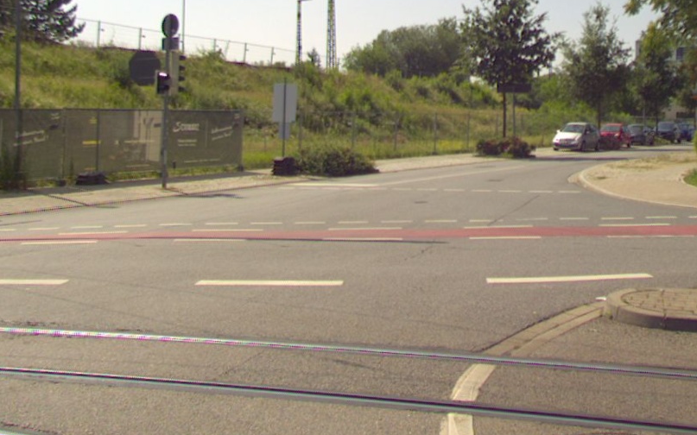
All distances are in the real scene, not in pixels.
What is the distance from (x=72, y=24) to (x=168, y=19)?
158 feet

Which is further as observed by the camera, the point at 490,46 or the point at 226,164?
the point at 490,46

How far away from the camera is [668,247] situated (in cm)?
1008

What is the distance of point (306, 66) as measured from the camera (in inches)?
2620

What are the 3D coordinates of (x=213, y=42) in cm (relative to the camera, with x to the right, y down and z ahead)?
(-911, -1162, 5866)

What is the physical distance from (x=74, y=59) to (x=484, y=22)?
21821 millimetres

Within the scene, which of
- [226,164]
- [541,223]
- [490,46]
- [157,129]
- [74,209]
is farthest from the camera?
[490,46]

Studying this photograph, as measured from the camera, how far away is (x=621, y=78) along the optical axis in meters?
51.3

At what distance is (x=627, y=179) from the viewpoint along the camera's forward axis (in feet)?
71.6

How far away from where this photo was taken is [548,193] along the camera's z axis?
61.5 feet

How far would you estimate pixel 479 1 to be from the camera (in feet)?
130

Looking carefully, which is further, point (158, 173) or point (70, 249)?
point (158, 173)

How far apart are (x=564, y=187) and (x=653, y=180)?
214cm

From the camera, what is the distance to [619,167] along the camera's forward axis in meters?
26.8

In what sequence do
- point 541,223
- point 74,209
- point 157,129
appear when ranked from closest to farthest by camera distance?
point 541,223
point 74,209
point 157,129

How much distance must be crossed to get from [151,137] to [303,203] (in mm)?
8682

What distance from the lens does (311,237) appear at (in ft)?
38.4

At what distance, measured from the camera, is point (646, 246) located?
10.3m

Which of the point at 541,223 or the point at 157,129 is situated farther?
the point at 157,129

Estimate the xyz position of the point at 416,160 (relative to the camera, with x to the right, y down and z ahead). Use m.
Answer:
(2.98, -2.36, 37.07)

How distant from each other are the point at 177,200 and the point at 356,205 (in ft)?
17.2

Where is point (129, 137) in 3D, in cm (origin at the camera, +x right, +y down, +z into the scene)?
(-611, -221, 2462)

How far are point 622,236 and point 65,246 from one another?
724 cm
